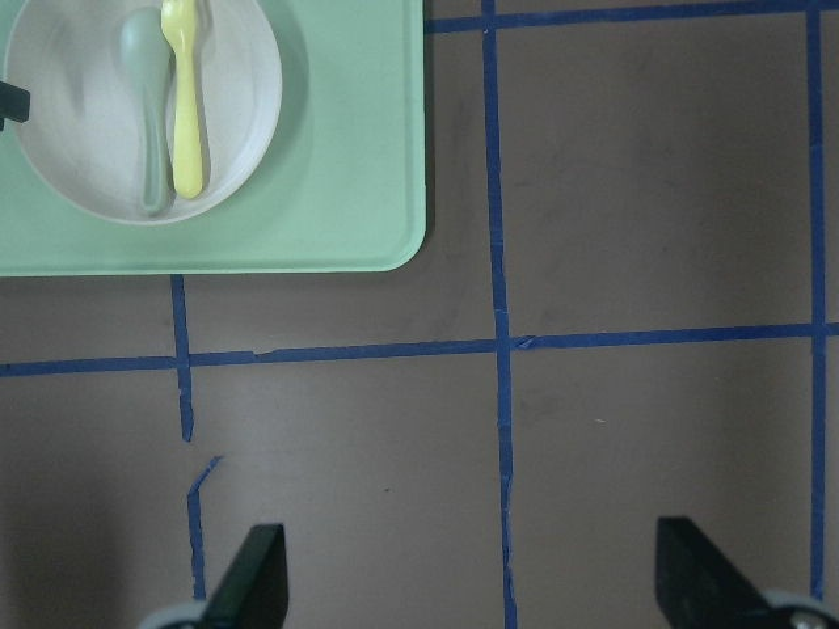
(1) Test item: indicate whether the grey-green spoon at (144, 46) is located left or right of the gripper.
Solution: left
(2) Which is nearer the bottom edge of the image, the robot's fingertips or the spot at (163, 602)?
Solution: the spot at (163, 602)
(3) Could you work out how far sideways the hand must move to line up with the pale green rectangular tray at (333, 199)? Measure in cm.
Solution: 8.1 cm left
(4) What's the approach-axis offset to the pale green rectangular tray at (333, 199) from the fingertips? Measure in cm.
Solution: 30.5 cm
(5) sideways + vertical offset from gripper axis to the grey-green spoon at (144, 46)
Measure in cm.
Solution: 21.2 cm left and 22.1 cm up
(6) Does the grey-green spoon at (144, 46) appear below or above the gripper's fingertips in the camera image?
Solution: above
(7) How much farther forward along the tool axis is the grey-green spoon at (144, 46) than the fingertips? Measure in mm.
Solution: 293 mm
